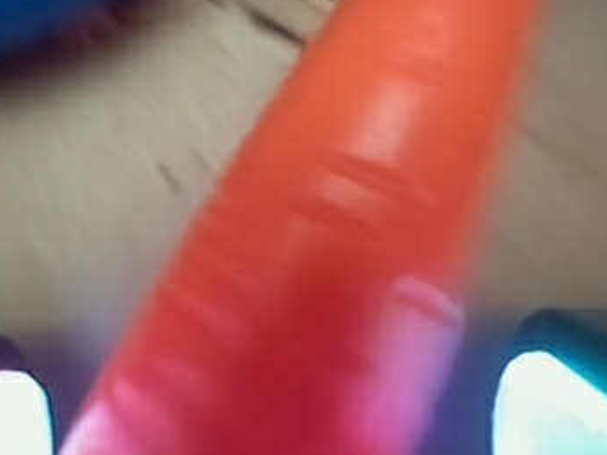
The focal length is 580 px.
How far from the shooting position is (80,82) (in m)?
0.08

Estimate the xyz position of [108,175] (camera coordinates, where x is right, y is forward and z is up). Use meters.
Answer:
(-0.027, 0.080, 0.007)

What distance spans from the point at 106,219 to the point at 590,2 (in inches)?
2.96

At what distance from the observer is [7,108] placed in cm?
7.7

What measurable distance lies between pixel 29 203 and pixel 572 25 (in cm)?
8.0

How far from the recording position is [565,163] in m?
0.08

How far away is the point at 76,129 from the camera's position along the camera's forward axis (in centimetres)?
7.9

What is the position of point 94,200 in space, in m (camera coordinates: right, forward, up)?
(-0.029, 0.079, 0.004)

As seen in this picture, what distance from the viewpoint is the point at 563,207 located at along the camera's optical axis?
82 millimetres

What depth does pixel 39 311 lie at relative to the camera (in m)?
0.08

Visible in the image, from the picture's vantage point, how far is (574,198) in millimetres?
82

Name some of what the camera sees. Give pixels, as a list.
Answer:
- carrot (364,193)

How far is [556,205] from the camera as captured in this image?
3.22 inches

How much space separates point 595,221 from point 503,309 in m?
0.02
